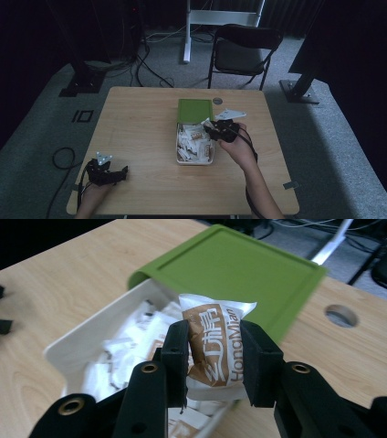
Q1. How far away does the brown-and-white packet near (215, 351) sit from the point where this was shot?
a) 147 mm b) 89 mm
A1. b) 89 mm

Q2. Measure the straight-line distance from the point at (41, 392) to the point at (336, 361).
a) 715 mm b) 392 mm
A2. b) 392 mm

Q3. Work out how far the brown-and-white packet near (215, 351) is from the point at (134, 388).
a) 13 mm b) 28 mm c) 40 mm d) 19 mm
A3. c) 40 mm

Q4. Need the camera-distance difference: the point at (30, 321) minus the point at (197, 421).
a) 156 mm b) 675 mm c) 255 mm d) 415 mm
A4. a) 156 mm

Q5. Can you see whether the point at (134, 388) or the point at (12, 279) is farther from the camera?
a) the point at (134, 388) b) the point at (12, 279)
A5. b) the point at (12, 279)

